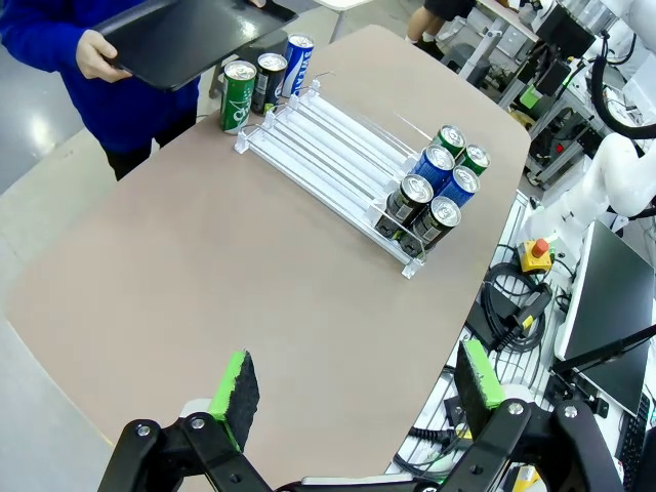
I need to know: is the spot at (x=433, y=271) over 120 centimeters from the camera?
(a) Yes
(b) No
(b)
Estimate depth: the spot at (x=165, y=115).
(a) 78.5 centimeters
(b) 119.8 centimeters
(a)
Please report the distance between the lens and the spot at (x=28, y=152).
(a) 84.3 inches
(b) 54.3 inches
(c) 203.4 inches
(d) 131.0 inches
(b)
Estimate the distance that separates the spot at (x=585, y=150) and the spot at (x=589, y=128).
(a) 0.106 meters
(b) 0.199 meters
(b)
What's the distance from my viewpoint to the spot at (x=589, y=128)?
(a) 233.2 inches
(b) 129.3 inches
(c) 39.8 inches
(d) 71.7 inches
(d)
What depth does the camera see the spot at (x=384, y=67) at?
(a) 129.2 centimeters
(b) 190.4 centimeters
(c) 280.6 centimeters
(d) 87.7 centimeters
(d)
